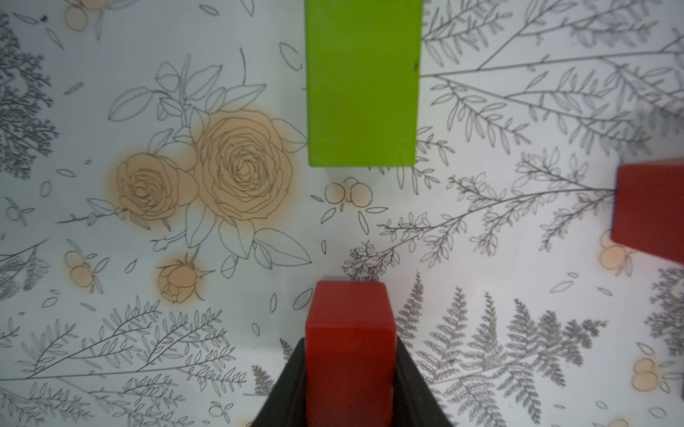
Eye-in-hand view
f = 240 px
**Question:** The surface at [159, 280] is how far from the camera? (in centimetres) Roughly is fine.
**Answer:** 11

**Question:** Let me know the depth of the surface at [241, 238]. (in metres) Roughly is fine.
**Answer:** 0.10

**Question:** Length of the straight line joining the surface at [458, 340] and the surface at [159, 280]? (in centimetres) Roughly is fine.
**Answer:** 14

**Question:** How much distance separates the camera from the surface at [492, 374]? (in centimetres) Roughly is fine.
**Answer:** 11

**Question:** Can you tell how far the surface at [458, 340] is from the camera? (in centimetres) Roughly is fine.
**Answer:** 11

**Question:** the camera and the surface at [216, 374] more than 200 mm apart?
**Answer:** nope

